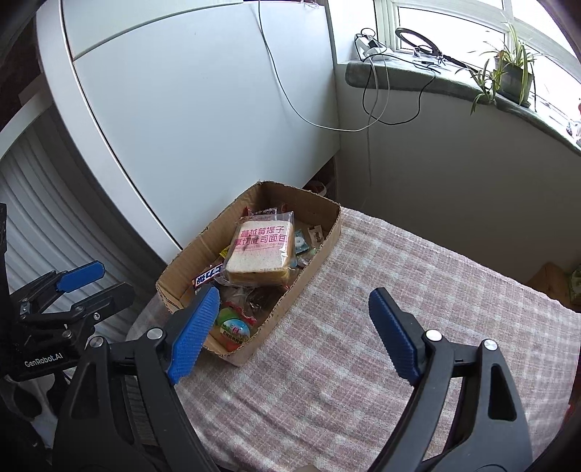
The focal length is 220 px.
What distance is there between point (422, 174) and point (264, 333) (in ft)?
2.083

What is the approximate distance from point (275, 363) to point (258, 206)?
269 mm

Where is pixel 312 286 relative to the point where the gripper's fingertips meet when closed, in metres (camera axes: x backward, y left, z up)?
(-0.178, -0.028, -0.043)

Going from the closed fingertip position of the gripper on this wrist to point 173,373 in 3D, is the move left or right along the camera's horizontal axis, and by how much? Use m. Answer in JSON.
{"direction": "left", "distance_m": 0.041}

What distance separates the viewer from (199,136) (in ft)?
1.071

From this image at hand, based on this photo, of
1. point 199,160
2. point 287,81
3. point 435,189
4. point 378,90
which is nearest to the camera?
point 199,160

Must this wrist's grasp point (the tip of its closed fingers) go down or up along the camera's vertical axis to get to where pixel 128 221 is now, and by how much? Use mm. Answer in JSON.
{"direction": "up", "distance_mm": 49}

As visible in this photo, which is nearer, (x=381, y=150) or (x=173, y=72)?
(x=173, y=72)

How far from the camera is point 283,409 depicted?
0.201m

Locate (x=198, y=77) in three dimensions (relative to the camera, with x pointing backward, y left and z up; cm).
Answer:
(-26.9, 14.6, 23.9)

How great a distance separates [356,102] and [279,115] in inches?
11.19

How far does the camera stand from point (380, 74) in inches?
18.48

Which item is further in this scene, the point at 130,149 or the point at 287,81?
the point at 287,81

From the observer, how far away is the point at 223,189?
41.5 centimetres

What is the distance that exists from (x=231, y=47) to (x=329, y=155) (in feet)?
1.637

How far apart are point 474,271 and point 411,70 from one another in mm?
505

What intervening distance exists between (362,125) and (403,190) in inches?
10.03

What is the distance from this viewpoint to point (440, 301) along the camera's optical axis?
0.251 meters

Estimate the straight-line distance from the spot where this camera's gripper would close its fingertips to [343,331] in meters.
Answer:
0.171

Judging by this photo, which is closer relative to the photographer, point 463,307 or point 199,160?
point 463,307

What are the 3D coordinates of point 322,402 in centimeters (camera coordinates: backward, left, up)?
(-20.1, -3.6, -19.9)

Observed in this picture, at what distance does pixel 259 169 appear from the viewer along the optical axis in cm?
47.6

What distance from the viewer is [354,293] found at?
289 millimetres

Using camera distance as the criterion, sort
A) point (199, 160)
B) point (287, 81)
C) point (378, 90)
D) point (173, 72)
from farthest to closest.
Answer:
point (378, 90)
point (287, 81)
point (199, 160)
point (173, 72)

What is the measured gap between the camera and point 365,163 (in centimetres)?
71.1

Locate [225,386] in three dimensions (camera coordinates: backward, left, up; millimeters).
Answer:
(-226, 84, -199)

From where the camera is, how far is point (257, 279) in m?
0.263
